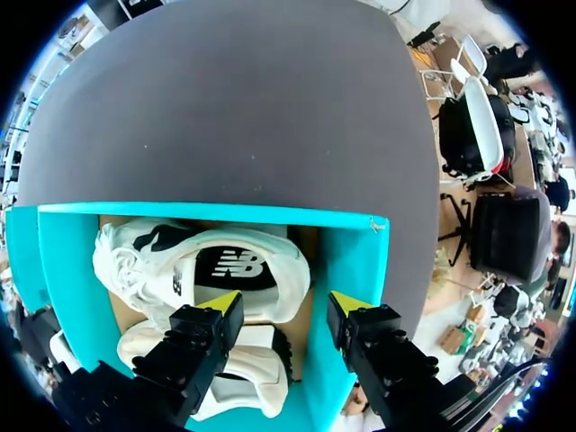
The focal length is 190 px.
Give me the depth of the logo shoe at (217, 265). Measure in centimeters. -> I'd estimate 18.6 centimeters.
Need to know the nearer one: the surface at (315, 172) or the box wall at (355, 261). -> The box wall at (355, 261) is nearer the lens.
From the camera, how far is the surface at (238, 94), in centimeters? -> About 22.3 centimeters from the camera.
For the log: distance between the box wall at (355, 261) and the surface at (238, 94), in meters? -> 0.259 meters or so.
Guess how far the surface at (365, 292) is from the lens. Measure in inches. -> 4.5 inches or so.
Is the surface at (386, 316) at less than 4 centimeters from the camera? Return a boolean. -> false
